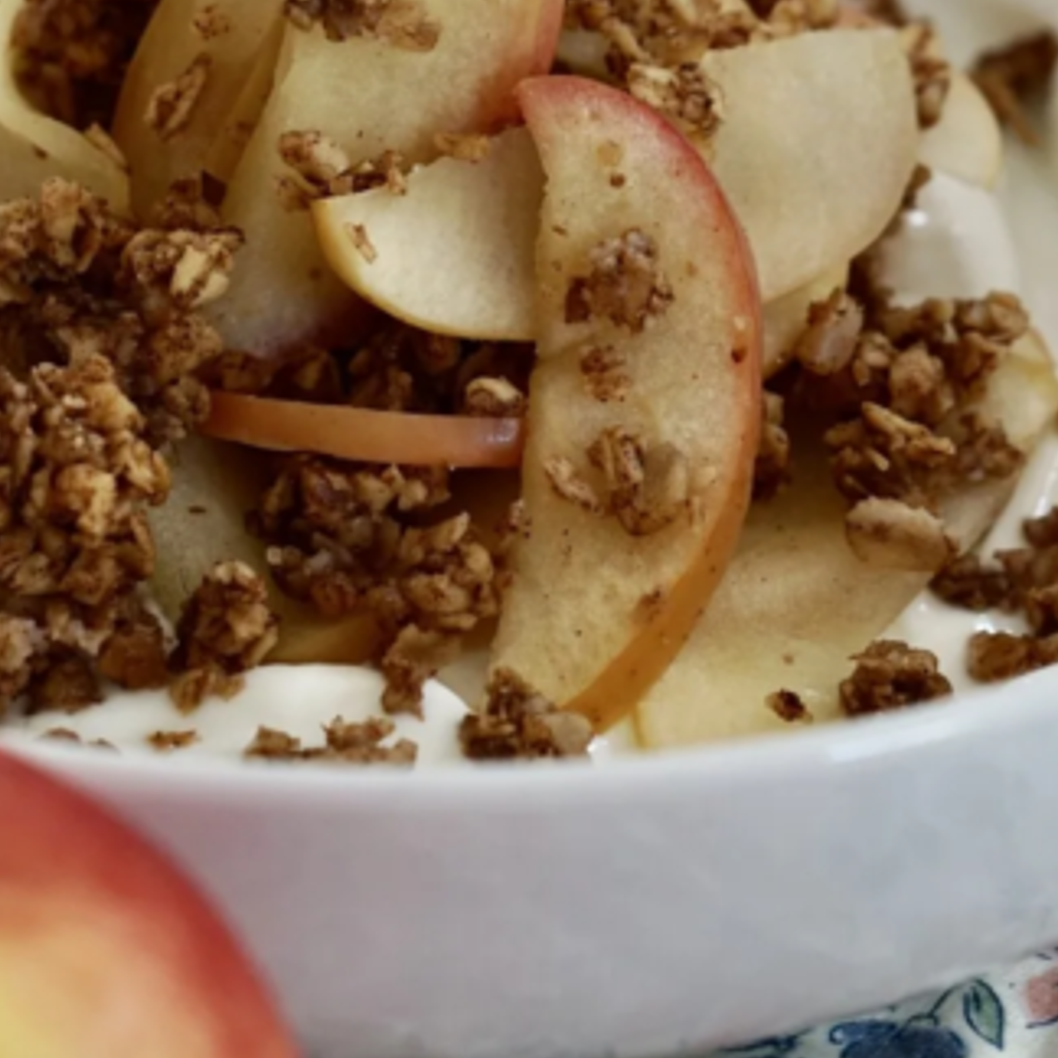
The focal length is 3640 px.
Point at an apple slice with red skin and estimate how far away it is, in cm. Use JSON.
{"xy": [664, 400], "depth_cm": 29.6}
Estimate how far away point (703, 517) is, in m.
0.293
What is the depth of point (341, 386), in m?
0.305
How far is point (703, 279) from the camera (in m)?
0.299
